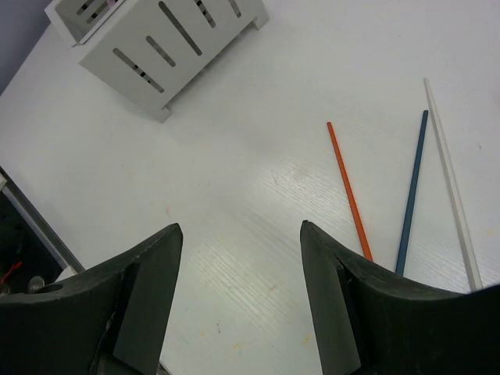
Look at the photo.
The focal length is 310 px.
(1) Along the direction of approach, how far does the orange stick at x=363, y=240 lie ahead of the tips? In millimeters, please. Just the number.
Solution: 61
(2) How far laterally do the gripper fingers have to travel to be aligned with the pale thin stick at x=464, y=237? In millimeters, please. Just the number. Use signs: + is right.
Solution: 179
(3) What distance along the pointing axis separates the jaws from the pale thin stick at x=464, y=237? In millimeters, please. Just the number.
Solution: 48
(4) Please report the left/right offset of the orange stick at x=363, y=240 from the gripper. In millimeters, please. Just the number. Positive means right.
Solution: 106
